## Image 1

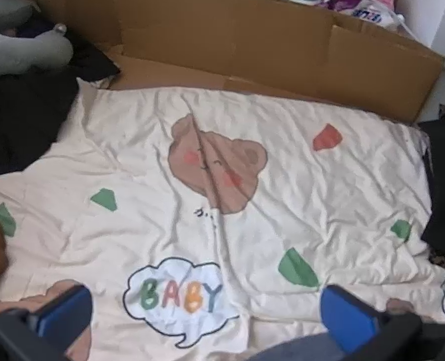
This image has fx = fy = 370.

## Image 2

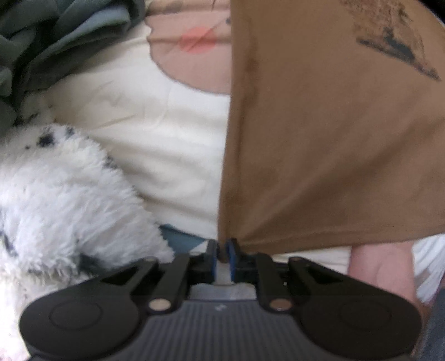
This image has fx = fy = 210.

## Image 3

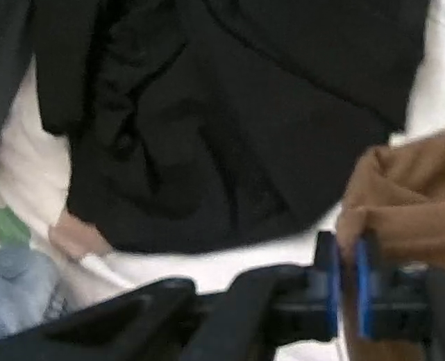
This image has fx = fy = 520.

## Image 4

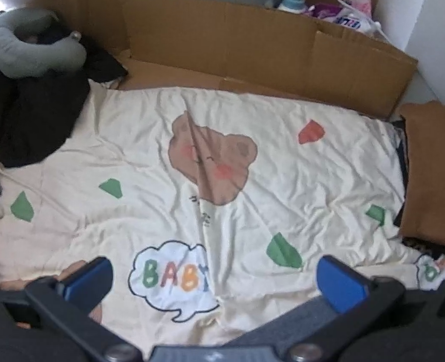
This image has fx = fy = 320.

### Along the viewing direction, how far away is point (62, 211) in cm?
~54.8 cm.

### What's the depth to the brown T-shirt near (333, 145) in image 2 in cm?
~14.0 cm.

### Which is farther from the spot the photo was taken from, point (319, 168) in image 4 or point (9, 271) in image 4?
Point (319, 168) in image 4.

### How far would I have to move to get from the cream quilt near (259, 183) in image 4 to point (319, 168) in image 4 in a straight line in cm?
~13.3 cm.

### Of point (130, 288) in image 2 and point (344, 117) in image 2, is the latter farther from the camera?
Yep.

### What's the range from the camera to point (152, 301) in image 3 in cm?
~9.1 cm.

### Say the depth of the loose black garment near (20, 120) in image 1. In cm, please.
~65.6 cm.

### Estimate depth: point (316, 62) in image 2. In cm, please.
~13.8 cm.

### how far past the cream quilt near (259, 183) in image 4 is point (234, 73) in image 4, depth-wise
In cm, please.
~15.4 cm.

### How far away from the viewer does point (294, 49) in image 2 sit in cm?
~13.9 cm.

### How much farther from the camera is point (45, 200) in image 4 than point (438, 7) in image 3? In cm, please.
24.8 cm.

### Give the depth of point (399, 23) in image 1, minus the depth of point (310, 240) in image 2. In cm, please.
50.3 cm.

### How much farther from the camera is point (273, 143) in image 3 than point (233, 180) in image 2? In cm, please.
11.7 cm.

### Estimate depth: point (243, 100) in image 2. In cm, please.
~14.3 cm.

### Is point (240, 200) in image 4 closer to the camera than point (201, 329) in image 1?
Nope.

